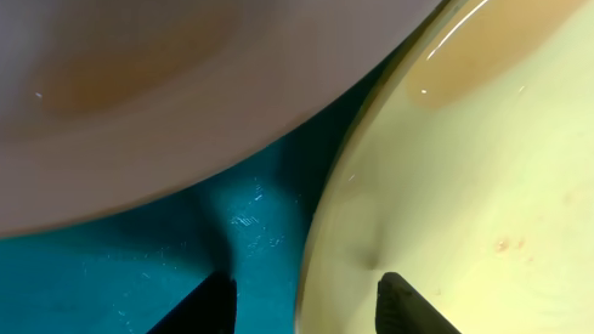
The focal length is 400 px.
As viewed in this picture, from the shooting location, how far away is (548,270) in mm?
113

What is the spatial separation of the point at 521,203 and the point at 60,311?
11.6 cm

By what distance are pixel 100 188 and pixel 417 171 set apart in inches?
2.45

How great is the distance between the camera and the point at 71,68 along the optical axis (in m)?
0.070

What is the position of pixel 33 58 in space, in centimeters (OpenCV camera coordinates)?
(-4.6, -1.9, 6.8)

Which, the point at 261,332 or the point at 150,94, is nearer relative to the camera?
the point at 150,94

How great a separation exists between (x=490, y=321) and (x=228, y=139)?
100 mm

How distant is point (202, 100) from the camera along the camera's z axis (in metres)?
0.070

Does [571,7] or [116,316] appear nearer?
[571,7]

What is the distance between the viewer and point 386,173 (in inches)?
3.27

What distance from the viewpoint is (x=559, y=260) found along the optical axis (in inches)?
4.40

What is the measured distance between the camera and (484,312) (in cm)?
11.6

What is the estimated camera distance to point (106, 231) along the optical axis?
8.7 cm

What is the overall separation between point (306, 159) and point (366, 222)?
2.0cm

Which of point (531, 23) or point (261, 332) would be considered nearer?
point (531, 23)

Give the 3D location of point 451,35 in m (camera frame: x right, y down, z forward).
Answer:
(0.029, -0.024, 0.071)

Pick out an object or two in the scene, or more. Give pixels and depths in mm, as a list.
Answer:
- bare tray [38,294]: 92 mm
- pale yellow plate [524,174]: 94 mm
- white plate [159,52]: 70 mm

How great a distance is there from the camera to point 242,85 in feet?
0.228
